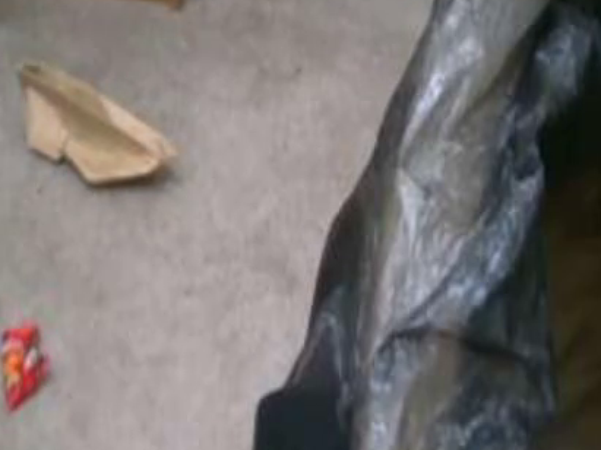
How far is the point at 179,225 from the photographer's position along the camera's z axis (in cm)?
82.7

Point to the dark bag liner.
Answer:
(443,295)

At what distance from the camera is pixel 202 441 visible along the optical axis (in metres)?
0.619

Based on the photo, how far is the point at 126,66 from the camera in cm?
104.0

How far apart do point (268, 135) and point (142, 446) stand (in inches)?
17.08

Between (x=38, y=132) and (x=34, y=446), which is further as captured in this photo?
(x=38, y=132)

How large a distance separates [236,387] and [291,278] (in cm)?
14.0

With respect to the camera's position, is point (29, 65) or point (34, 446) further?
point (29, 65)

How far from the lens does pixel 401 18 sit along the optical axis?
124.2cm

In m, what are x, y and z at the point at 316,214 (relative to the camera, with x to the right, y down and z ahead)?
(0.020, -0.008, 0.862)

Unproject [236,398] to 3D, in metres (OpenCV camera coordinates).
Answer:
(-0.059, 0.120, 0.661)

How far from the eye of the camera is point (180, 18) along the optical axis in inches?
45.18

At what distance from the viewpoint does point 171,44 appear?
1091 mm

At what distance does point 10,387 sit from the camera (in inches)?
24.94

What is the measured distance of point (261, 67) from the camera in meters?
1.079

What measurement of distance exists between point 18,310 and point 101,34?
463 millimetres

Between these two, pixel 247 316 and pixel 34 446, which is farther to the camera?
pixel 247 316

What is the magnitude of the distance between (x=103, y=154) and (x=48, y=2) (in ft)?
1.088
